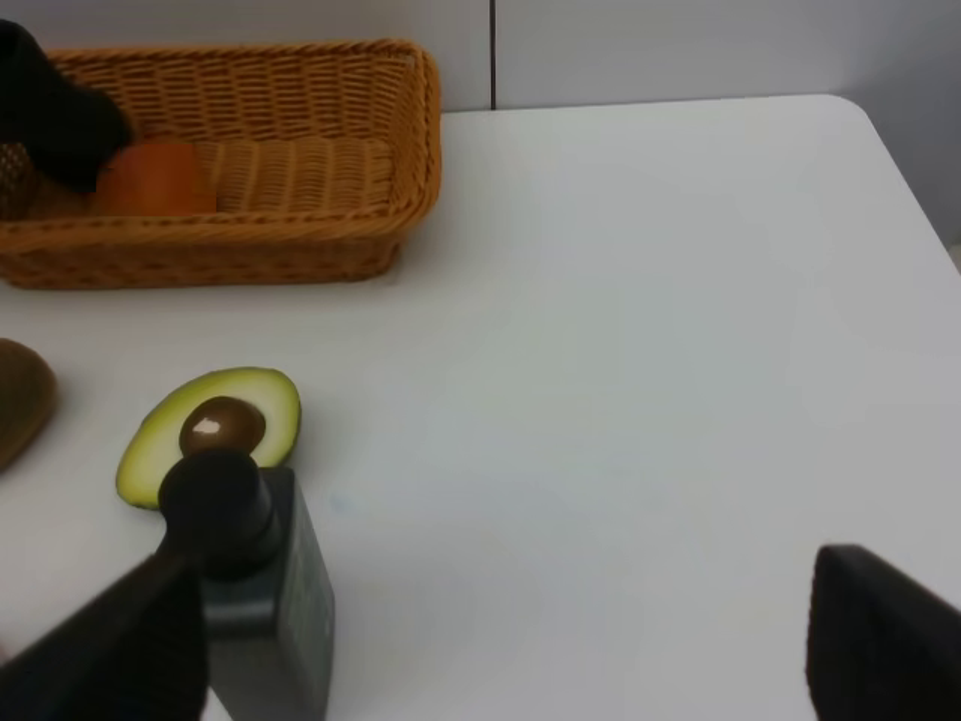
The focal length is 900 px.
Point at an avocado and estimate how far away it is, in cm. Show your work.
Pixel: (242, 409)
Edge pixels: (120, 462), (298, 399)
Size in the image = sqrt((298 - 120)^2 + (462 - 399)^2) = 189 px
Actual size: about 8.7 cm
Distance = focal length * actual size / size in the image = 900 * 8.7 / 189 = 41.4 cm
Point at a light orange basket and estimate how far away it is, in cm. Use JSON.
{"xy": [316, 135], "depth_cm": 64.8}
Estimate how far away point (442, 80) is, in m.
0.656
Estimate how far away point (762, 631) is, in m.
0.394
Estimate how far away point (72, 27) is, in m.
0.612
